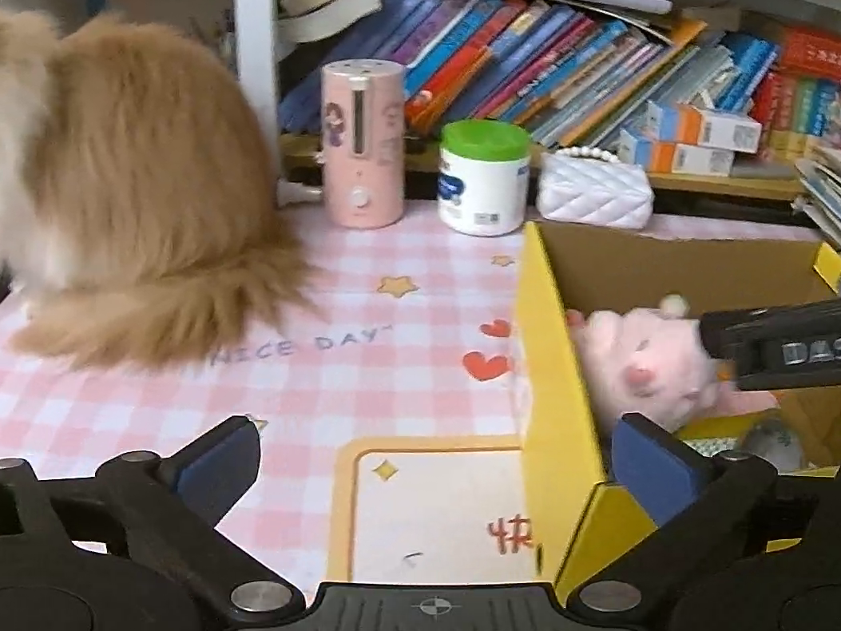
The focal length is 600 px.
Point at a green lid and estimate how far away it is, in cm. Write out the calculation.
Position in the image: (485, 141)
Edge pixels: (441, 137), (529, 143)
Apparent size = √((529 - 441)² + (143 - 137)²) = 88 px
Real size ≈ 8.8 cm
Depth = focal length · real size / apparent size = 600 · 8.8 / 88 = 60.0 cm
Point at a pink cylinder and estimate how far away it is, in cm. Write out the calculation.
Position in the image: (362, 143)
Edge pixels: (322, 144), (403, 144)
Apparent size = 403 - 322 = 81 px
Real size ≈ 8.2 cm
Depth = focal length · real size / apparent size = 600 · 8.2 / 81 = 60.7 cm
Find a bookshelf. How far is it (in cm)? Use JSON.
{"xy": [596, 78], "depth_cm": 70.5}
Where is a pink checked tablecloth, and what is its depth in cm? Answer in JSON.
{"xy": [132, 406], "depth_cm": 37.8}
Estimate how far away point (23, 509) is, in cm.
6.8
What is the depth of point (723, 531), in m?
0.07
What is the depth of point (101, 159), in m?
0.39
